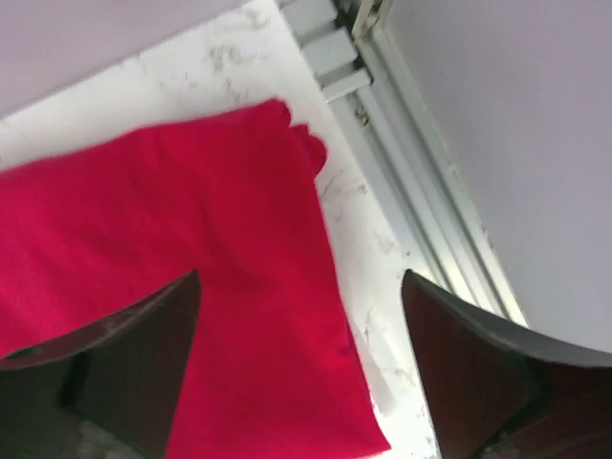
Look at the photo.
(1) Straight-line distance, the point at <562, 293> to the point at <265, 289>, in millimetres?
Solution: Just about 166 mm.
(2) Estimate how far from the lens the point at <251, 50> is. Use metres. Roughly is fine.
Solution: Roughly 0.23 m.
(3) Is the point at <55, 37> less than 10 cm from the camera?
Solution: No.
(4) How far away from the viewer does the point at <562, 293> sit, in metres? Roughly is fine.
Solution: 0.20 m from the camera.
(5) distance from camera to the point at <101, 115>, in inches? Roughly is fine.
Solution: Close to 9 in.
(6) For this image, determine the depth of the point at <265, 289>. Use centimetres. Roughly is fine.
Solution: Depth: 22 cm.
